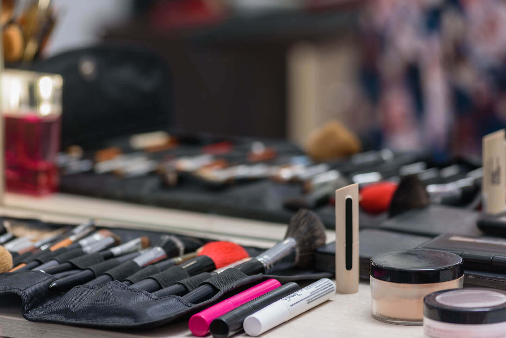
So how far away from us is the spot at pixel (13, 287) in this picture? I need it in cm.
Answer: 86
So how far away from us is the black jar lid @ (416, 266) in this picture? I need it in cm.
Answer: 81
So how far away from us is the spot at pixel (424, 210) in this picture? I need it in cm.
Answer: 107
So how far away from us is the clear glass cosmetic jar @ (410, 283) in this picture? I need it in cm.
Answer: 80
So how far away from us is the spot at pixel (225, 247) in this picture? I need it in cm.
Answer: 96
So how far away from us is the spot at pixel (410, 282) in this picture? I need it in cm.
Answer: 80
